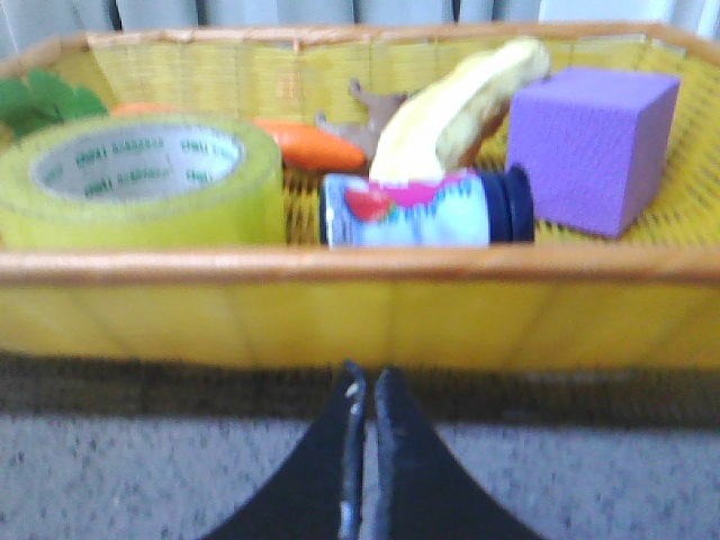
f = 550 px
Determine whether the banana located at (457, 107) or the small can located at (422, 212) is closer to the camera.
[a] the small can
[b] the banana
a
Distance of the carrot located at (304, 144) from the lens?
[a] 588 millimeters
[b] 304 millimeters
b
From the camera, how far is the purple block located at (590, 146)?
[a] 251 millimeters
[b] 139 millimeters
a
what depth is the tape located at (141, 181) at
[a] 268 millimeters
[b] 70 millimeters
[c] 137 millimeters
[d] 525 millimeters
a
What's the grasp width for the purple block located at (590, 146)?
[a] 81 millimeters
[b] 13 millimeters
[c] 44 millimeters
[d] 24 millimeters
a
